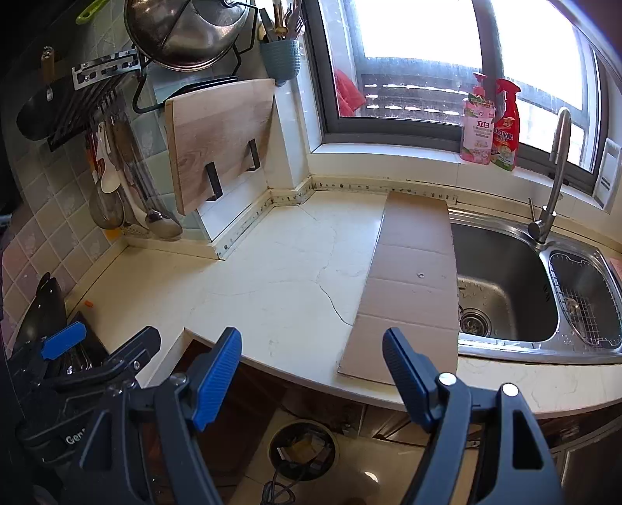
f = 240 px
Could you estimate how far the steel sink located at (505, 288) is from the camera?
Roughly 518 millimetres
In this image, is the flat brown creased cardboard strip located at (412, 280) over 660 millimetres away from the camera? (yes/no)
No
How far off is the flat brown creased cardboard strip located at (412, 280) from the point at (397, 130)?
Roughly 529 millimetres
Compared with the cream cracked stone countertop located at (272, 295), is the point at (345, 329) closer to the camera? (yes/no)
Yes
How distant is the point at (497, 354) from the steel sink located at (505, 288)?
Roughly 396 millimetres
Camera-to-point at (370, 243) range?
Roughly 482 millimetres
How far into the scene is the point at (397, 130), counting from the camera?
Roughly 631 millimetres
need distance the cream cracked stone countertop located at (272, 295) to the point at (131, 244)
Roughly 655 millimetres
